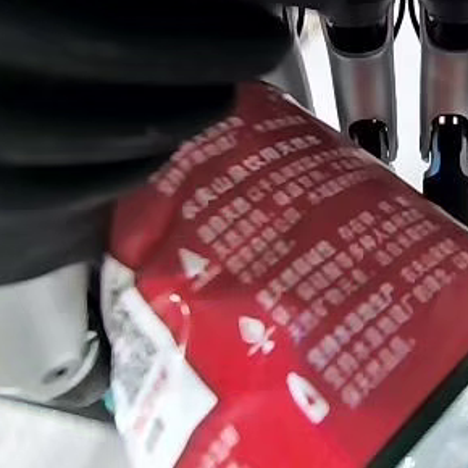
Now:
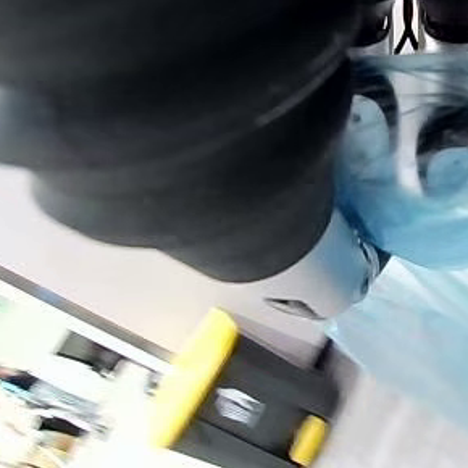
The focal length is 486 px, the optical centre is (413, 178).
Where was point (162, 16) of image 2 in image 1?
on the gripper
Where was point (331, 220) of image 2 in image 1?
on the gripper
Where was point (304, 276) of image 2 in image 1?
on the gripper
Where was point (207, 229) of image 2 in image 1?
on the gripper
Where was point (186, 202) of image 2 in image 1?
on the gripper
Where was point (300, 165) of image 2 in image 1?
on the gripper
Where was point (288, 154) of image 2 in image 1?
on the gripper
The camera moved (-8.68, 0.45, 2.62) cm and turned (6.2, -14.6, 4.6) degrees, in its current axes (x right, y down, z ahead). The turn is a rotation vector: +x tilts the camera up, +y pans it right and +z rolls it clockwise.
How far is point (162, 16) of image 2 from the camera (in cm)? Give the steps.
In image 1: it moves with the camera, so can't triangulate
Estimated depth ≈ 4.5 cm
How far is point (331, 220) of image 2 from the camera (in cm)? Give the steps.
In image 1: it moves with the camera, so can't triangulate
Estimated depth ≈ 9.1 cm
